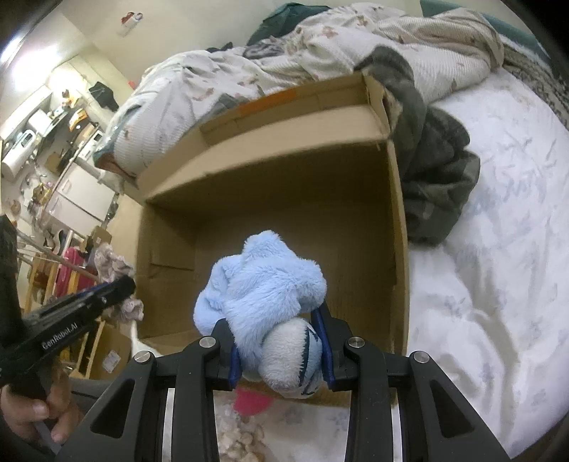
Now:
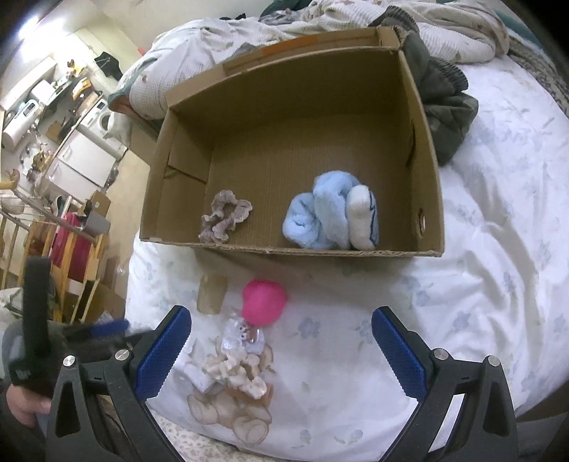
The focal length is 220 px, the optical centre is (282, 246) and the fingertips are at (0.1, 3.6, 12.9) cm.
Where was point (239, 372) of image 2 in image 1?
[235, 448]
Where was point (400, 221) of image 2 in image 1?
[379, 329]
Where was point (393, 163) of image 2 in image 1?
[378, 264]
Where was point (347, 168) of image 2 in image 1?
[329, 275]
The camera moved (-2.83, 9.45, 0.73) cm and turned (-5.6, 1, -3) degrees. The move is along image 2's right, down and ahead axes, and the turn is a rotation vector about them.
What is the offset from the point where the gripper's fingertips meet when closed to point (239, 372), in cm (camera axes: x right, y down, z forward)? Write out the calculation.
Same point in image 1: (235, 448)
Lens distortion: too large to triangulate
Depth by eye ≈ 17.8 cm
Right of the camera ≈ -4.1 cm
Down from the camera ≈ 11.8 cm
Offset = (right, down, depth) − fingertips = (-4.1, 11.8, 17.8) − (0.1, 3.6, 12.9) = (-4.2, 8.2, 4.9) cm
Between the fingers? no
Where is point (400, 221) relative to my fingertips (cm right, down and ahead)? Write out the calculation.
Same point in image 1: (379, 329)
Lens distortion: too large to triangulate
Depth by eye ≈ 20.1 cm
Right of the camera ≈ 12.0 cm
Down from the camera ≈ -2.6 cm
Offset = (right, down, depth) − fingertips = (12.0, -2.6, 20.1) − (0.1, 3.6, 12.9) = (11.9, -6.2, 7.2) cm
Between the fingers? no
